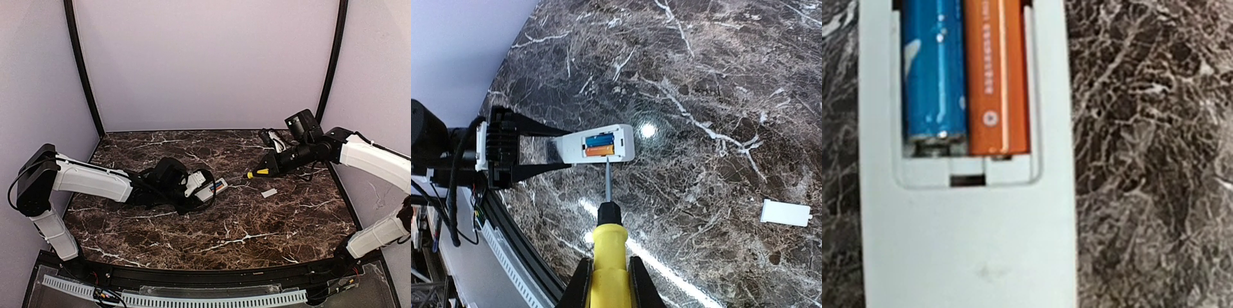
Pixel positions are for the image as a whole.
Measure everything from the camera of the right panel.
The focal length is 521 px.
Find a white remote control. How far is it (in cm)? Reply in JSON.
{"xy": [970, 208], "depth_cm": 8.2}
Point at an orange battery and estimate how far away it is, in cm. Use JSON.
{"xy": [995, 37], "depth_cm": 8.6}
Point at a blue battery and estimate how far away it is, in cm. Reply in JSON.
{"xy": [933, 27], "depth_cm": 8.6}
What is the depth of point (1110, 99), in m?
0.18
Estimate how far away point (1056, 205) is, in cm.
8.3
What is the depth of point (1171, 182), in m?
0.17
